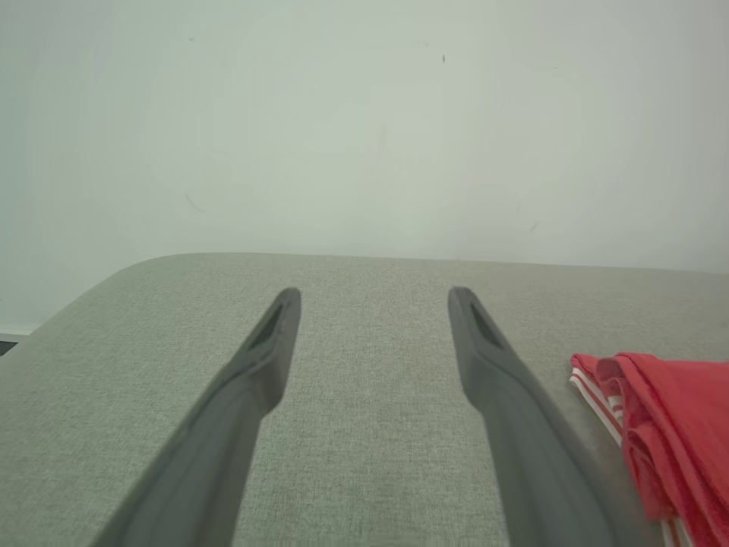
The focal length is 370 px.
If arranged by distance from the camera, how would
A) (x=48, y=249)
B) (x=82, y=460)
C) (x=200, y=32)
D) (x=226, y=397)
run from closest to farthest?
(x=226, y=397), (x=82, y=460), (x=200, y=32), (x=48, y=249)

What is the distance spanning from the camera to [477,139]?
0.58 m

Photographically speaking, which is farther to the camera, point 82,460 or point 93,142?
point 93,142

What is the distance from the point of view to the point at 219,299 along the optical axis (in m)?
0.38

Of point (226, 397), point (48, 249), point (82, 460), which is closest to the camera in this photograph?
point (226, 397)

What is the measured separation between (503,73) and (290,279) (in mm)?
433

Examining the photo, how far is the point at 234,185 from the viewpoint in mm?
621

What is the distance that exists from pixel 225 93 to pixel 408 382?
522 millimetres

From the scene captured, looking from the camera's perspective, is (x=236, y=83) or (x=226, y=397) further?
(x=236, y=83)

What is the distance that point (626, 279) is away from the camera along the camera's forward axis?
0.43 meters

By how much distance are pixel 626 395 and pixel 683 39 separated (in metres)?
0.59

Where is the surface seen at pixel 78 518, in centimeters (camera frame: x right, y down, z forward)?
(-15.2, 13.0, 18.3)

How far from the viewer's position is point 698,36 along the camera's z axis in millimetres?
502

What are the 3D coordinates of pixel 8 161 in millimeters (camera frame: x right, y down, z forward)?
(-608, -192, 613)

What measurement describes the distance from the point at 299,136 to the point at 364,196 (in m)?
0.14

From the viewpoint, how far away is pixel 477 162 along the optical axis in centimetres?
59.1

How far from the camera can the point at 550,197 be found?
0.61 metres

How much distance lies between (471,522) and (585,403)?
0.409 feet

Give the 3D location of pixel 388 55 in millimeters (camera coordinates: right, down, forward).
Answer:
(35, -315, 535)

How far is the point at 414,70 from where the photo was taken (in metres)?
0.54

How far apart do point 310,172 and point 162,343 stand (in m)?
0.38

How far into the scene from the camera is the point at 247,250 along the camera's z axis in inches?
26.22
